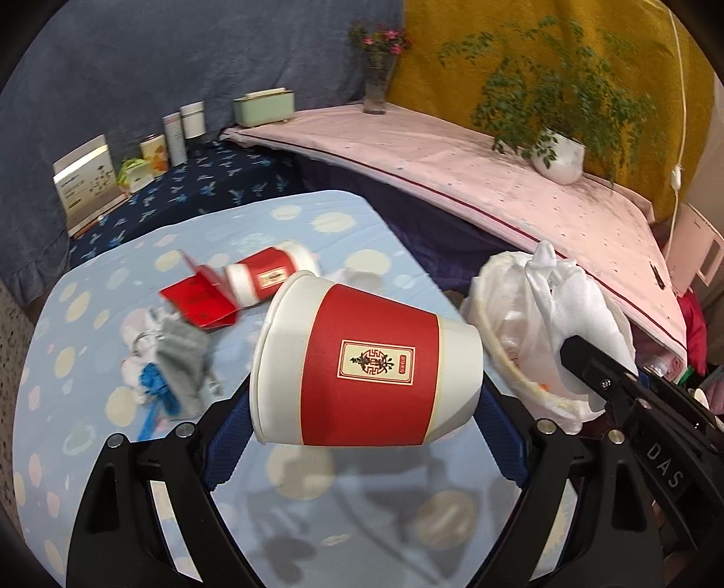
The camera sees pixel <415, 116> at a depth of 97.8 cm.
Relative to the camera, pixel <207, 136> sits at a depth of 78.1 cm.
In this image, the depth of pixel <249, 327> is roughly 26.6 cm.
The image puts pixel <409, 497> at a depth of 16.5 cm.
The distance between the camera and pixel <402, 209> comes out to 69.3 cm.
